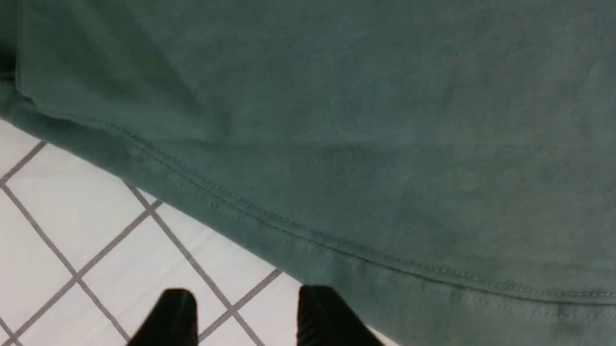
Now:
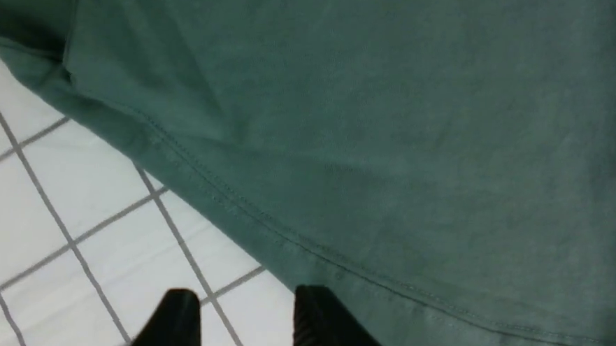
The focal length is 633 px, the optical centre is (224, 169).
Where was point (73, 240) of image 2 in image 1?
[77, 273]
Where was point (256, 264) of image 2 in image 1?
[270, 268]
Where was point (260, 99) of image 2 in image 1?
[240, 87]
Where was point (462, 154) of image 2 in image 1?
[477, 108]
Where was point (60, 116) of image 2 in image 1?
[35, 141]
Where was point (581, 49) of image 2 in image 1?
out of view
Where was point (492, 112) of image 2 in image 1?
[504, 54]
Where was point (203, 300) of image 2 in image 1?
[223, 314]
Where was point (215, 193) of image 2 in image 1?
[210, 198]
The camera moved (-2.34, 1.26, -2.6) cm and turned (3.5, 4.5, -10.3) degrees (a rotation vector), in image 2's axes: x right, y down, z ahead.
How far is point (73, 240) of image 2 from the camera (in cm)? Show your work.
Match in image 1: (77, 273)
Lens distortion: small
With the camera's turn undone = (77, 273) rotated by (-3.5, -4.5, 10.3) degrees = (1, 282)
Shift in x = 1 − 73 = -72 px
Pixels from centre = 1 − 224 = -223 px
Depth = (focal length × move right − pixels from centre × move ahead) ÷ shift = (633 × (-2.34) − (-223) × (-2.6)) ÷ (-72) = (-1481.22 − 579.8) ÷ (-72) = -2061.02 ÷ (-72) = 28.6 cm
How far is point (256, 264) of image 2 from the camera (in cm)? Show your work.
Match in image 1: (270, 268)
Lens distortion: small
With the camera's turn undone = (270, 268) rotated by (-3.5, -4.5, 10.3) degrees = (199, 310)
Shift in x = 199 − 256 = -57 px
Pixels from centre = 199 − 224 = -25 px
Depth = (focal length × move right − pixels from centre × move ahead) ÷ shift = (633 × (-2.34) − (-25) × (-2.6)) ÷ (-57) = (-1481.22 − 65) ÷ (-57) = -1546.22 ÷ (-57) = 27.1 cm
